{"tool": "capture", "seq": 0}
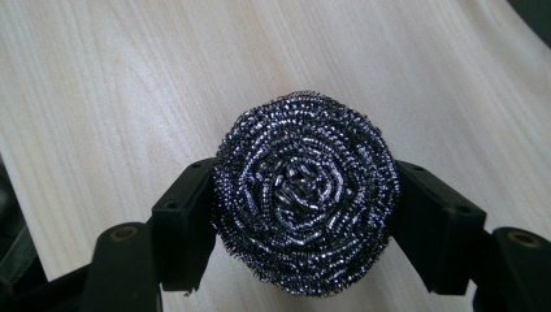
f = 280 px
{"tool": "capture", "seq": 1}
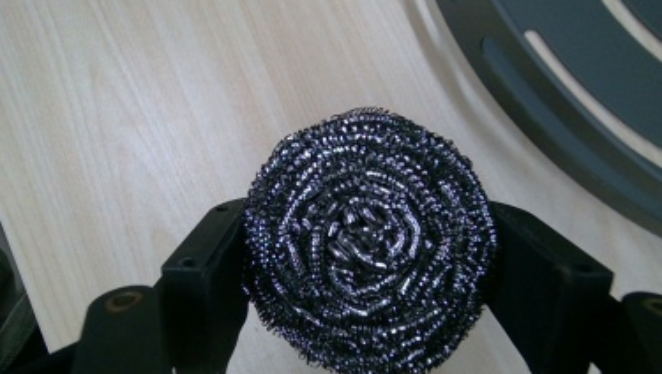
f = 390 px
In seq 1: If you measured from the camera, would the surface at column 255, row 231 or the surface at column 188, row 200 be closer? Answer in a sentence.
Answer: The surface at column 255, row 231 is nearer the lens.
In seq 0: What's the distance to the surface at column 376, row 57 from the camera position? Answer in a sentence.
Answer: It's 12.5 centimeters away.
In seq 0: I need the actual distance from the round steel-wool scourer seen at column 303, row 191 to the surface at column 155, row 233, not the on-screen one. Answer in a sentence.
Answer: It's about 3.9 centimeters.
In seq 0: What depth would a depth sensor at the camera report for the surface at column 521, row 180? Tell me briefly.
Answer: 11.9 centimeters or so.
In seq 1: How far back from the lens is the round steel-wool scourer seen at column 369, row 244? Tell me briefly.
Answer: Looks like 7.8 centimeters.
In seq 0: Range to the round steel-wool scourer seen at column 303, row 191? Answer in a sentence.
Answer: The camera is 7.8 centimeters from the round steel-wool scourer seen at column 303, row 191.
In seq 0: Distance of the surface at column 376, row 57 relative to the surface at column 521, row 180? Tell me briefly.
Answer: approx 8.1 centimeters
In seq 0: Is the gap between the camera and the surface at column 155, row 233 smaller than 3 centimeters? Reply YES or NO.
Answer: NO
